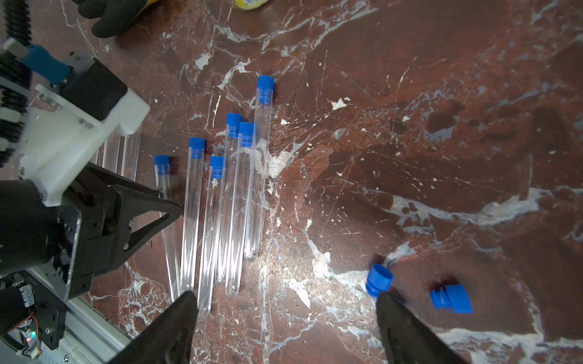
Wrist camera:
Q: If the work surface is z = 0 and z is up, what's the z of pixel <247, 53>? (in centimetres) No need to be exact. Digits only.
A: 0
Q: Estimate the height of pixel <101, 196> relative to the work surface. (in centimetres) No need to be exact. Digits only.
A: 9
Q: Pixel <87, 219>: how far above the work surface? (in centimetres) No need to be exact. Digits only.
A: 10
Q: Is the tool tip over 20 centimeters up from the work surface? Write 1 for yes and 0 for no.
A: 0.
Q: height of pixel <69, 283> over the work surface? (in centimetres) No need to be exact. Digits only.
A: 10
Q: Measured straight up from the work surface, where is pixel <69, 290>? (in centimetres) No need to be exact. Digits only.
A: 10
